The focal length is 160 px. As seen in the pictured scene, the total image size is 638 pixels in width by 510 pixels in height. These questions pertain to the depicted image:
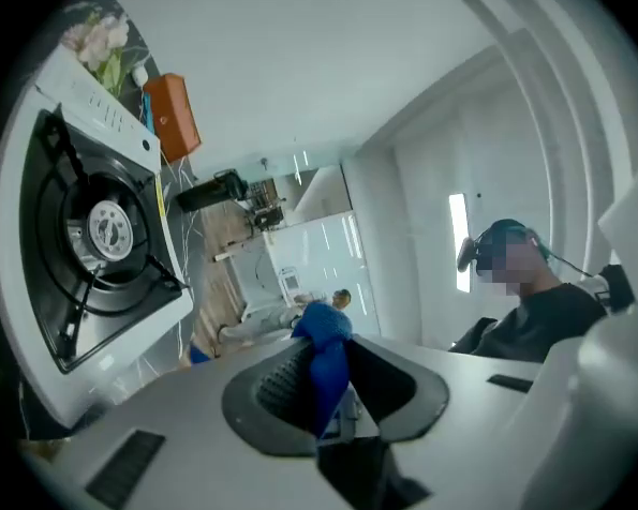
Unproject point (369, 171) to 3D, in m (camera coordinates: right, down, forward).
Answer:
(0.854, -1.437, 2.515)

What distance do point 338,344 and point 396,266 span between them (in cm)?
310.3

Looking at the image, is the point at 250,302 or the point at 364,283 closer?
the point at 250,302

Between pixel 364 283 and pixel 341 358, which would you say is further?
pixel 364 283

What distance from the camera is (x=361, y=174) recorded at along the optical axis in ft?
8.251

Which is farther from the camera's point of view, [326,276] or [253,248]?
[326,276]

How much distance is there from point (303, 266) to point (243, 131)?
77.69 inches

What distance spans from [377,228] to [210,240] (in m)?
2.632

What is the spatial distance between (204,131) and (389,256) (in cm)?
306.9

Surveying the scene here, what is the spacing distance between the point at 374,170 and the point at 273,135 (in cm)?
182.7

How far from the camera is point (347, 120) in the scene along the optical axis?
142.2 cm

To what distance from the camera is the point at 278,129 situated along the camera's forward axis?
4.325ft

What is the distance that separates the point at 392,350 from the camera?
0.252 feet

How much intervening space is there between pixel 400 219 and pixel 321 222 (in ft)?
4.743

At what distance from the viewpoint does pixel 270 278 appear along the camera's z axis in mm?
2315

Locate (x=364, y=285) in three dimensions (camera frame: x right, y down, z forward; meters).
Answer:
(0.833, 0.573, 2.906)

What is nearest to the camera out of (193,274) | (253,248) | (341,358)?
(341,358)

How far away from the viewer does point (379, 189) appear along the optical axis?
8.458 ft

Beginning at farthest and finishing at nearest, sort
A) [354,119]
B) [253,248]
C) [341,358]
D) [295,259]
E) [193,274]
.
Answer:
[295,259], [253,248], [354,119], [193,274], [341,358]

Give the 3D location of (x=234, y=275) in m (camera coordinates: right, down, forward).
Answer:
(-1.290, 0.319, 2.320)

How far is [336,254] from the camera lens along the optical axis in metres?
2.744

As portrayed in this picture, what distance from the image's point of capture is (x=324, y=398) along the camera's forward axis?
68 millimetres

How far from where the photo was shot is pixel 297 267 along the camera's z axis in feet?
8.433
